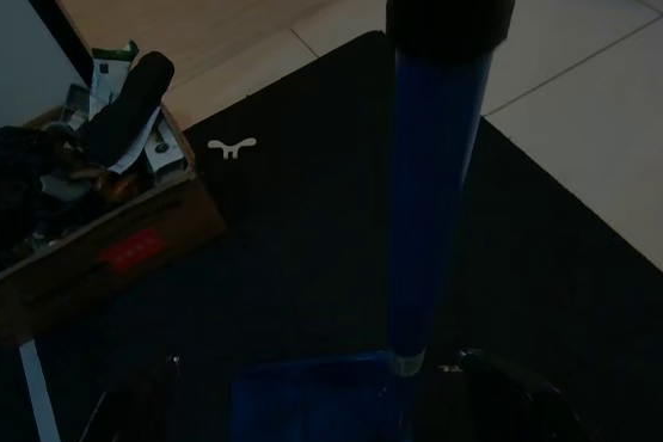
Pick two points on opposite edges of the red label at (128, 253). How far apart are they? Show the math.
Physical span: about 8.7 cm
Opposite edges: (110, 264), (159, 236)
Span in pixels = sqrt((159 - 110)^2 + (264 - 236)^2) = 56 px
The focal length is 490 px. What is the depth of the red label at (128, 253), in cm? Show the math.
Depth = focal length * physical span / span in pixels = 490 * 8.7 / 56 = 76.1 cm
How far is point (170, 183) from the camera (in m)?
0.688
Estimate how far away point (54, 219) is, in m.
0.723
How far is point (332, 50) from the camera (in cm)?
105.3
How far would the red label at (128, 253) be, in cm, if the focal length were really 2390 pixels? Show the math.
Depth = focal length * physical span / span in pixels = 2390 * 8.7 / 56 = 371.3 cm
